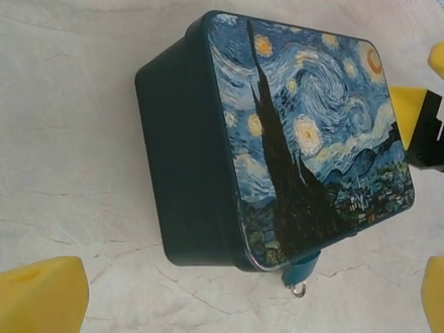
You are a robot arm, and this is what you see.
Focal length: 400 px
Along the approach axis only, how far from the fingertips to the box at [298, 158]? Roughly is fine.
12cm.

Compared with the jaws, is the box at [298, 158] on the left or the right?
Right.

